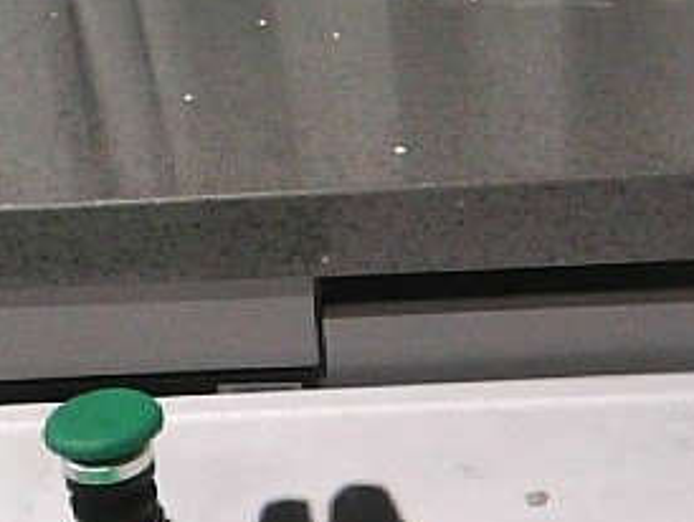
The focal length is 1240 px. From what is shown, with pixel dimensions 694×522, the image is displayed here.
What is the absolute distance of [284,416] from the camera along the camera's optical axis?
0.55 metres

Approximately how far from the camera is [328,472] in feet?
1.66

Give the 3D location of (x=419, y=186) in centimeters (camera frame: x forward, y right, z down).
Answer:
(52.8, 3.1, -3.2)

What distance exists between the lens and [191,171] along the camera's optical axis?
567 mm

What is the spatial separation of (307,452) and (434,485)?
5.8 centimetres

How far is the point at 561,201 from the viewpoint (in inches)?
20.61

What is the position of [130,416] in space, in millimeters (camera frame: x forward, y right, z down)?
(406, -71, 51)

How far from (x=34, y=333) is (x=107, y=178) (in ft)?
0.26

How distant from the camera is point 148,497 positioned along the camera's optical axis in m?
0.41

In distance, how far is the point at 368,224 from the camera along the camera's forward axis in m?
0.53

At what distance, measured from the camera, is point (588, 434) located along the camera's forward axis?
521mm

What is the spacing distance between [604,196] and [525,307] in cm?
6.5

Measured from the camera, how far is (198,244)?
534mm

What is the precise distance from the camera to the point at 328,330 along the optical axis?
1.854ft

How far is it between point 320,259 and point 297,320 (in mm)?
38

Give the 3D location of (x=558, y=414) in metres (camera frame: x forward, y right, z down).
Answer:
(0.538, 0.090, 0.066)

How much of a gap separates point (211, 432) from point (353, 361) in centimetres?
7.4

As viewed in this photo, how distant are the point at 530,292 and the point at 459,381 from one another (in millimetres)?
54
